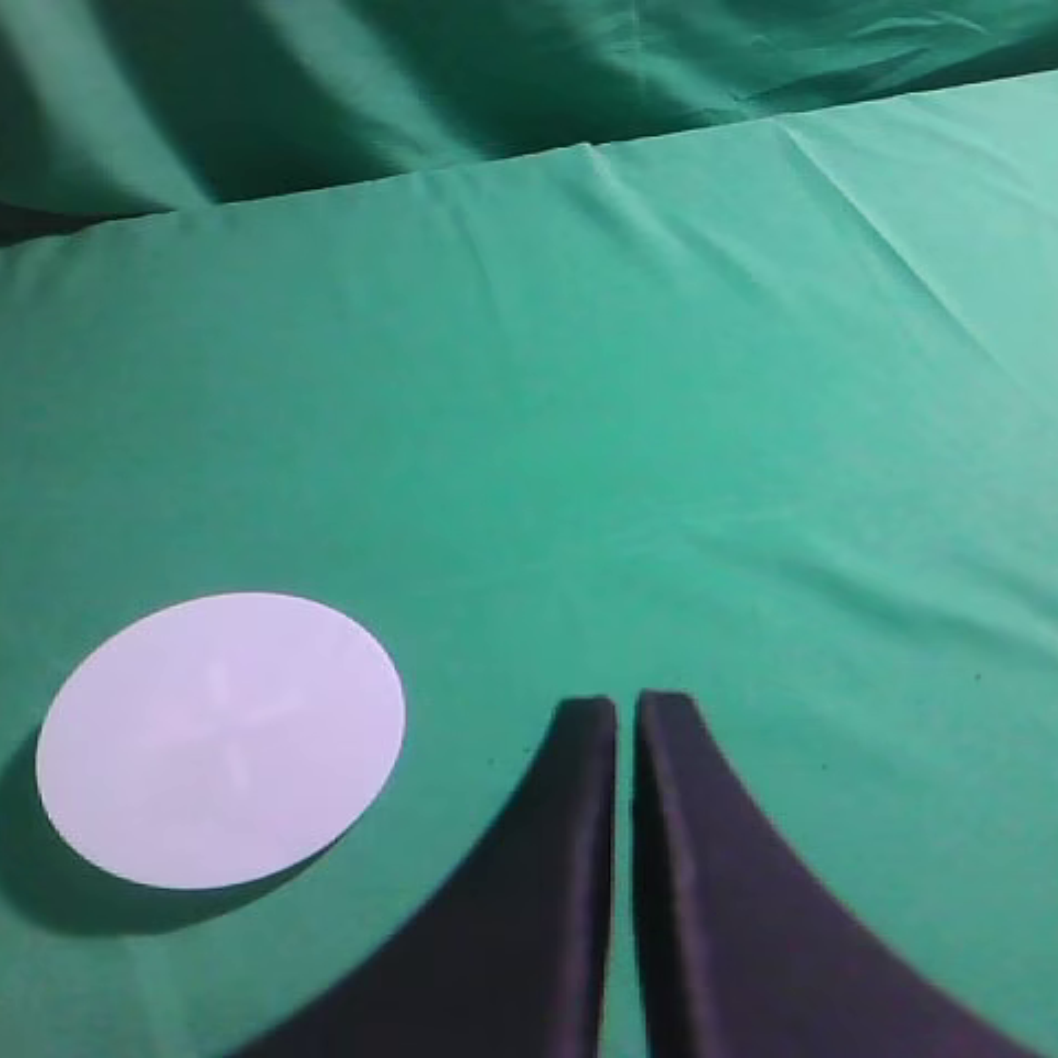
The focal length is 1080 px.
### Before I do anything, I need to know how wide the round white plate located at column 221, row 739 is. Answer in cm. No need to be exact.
About 12 cm across.

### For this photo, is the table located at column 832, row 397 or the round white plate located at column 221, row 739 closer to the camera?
The round white plate is closest.

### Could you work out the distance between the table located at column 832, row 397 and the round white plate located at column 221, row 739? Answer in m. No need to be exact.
0.30 m or so.

